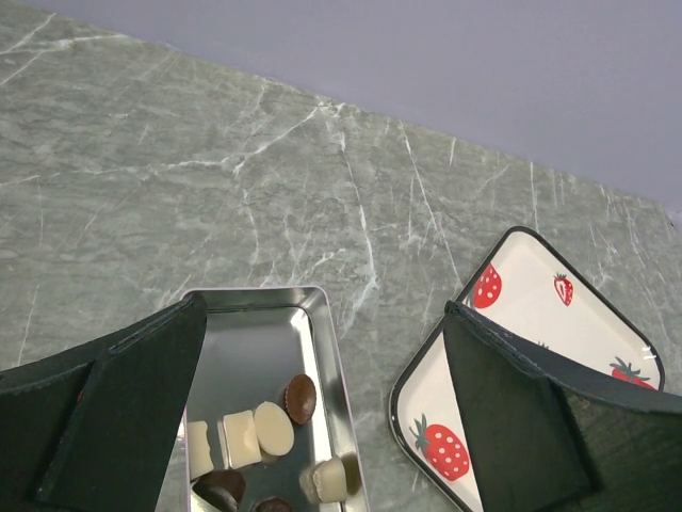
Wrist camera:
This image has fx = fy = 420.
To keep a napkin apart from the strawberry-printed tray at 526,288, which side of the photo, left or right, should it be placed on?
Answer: Left.
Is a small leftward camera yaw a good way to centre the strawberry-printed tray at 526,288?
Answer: No.
